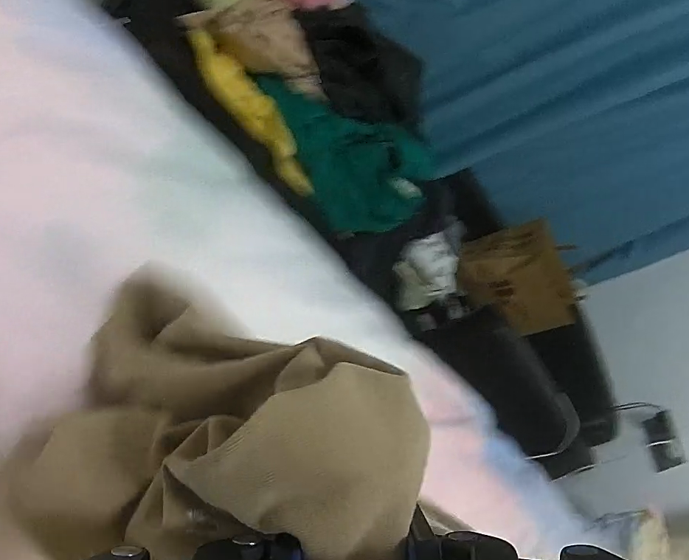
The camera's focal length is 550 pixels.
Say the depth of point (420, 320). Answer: 1.160 metres
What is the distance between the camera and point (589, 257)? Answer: 1.860 metres
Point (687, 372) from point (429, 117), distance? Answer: 1.057 metres
